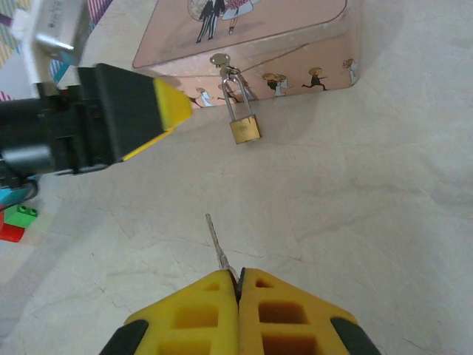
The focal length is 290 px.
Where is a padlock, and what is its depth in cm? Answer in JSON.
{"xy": [245, 129], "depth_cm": 31.4}
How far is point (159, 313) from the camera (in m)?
0.066
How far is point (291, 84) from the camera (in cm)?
30.9
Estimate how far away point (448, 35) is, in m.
0.272
